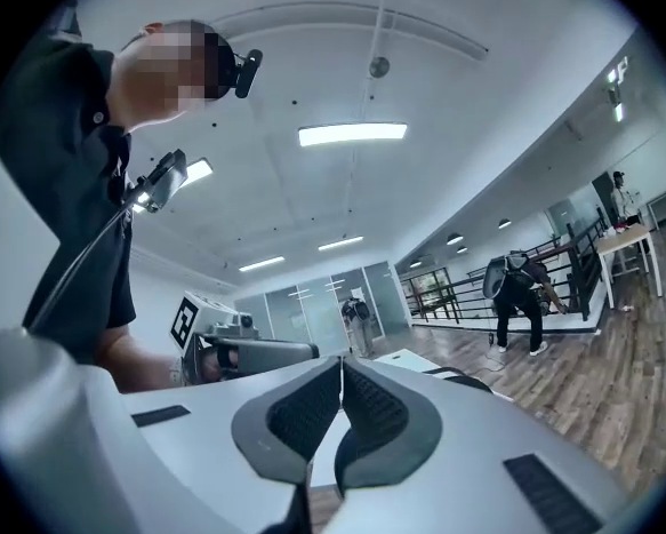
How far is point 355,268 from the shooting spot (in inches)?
208.64

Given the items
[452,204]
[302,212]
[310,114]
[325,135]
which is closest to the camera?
[325,135]

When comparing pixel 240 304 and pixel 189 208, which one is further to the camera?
pixel 240 304

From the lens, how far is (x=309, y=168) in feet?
9.63

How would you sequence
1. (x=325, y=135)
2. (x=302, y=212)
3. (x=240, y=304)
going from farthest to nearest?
(x=240, y=304)
(x=302, y=212)
(x=325, y=135)

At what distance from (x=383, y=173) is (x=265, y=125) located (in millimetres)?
2413

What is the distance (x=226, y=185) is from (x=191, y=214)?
1.12 meters

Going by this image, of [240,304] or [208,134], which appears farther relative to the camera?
[240,304]

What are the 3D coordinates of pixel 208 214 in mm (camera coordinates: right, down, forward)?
(-2657, -1127, 3205)

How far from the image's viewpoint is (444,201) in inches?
109.03

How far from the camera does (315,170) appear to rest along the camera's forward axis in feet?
9.88

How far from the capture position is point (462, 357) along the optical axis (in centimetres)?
193.7

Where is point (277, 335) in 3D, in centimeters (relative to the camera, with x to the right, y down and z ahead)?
(-172.9, 209.1, 498.0)

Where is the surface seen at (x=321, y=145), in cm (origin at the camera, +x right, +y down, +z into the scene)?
(-20.3, -198.0, 251.6)

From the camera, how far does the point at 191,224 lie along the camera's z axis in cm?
327.2

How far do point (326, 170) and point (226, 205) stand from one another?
6.949ft

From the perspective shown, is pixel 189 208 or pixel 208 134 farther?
pixel 189 208

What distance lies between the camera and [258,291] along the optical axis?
5.31 m

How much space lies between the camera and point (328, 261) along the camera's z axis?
17.655 ft

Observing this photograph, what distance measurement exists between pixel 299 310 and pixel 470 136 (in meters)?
5.57

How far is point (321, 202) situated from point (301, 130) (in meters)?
2.53

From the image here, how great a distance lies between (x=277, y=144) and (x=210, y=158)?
3.446ft

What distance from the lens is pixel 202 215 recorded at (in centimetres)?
317.5
